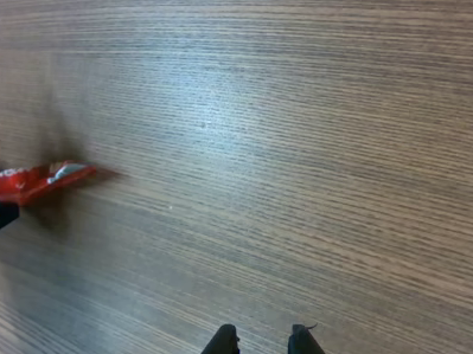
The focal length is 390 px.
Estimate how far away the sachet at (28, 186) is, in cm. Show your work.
Real size: about 2.5 cm
Endpoints: (26, 169), (30, 201)
Size in pixels = sqrt((30 - 26)^2 + (201 - 169)^2) = 32 px
Depth = focal length * real size / size in pixels = 390 * 2.5 / 32 = 30.5 cm
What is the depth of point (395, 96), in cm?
19.8
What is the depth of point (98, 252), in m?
0.288
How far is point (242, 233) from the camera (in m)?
0.238
